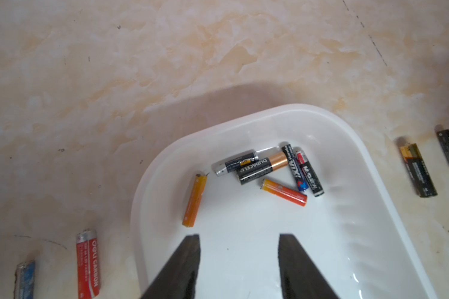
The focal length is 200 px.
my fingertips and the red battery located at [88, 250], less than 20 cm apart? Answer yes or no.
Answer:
yes
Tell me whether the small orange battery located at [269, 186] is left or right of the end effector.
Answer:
right
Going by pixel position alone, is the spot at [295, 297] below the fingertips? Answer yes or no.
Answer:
yes
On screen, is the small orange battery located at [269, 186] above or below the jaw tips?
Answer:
above
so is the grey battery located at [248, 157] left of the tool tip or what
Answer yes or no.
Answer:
no
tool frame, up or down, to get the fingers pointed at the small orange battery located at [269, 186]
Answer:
down
